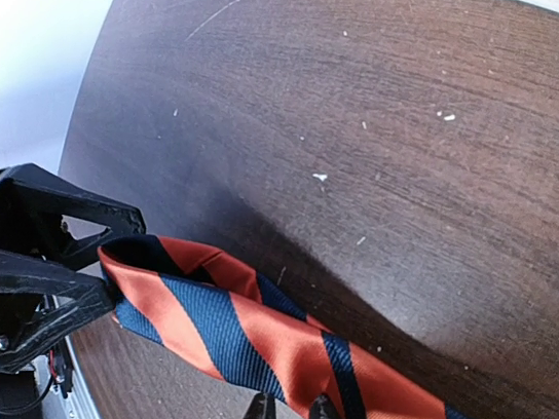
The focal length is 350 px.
[INFO] pixel [104, 8] rearward offset from pixel [75, 358]: 11.5 cm
[INFO] farther item, pixel [71, 140] vs pixel [389, 265]: pixel [71, 140]
[INFO] shallower of pixel [225, 325] and pixel [270, 170]: pixel [225, 325]
[INFO] pixel [315, 162] depth value: 12.1 cm
[INFO] distance pixel [75, 358] to pixel [71, 140]: 29.2 cm
[INFO] real distance pixel [270, 170] to pixel [104, 8]: 50.9 cm
